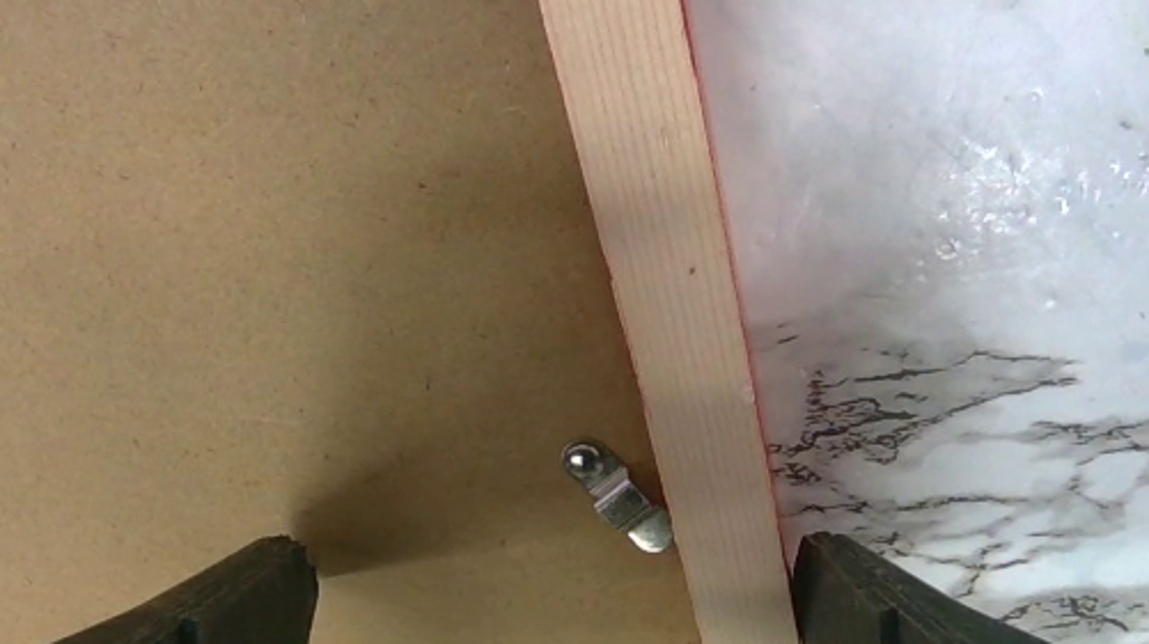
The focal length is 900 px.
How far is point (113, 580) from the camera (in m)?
0.160
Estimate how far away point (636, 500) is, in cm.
14.4
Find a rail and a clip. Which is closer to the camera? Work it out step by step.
Rail: at (652, 232), depth ~ 11.6 cm
Clip: at (618, 496), depth ~ 14.4 cm
Compare the depths: 11.6 < 14.4
Answer: rail
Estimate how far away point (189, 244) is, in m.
0.132
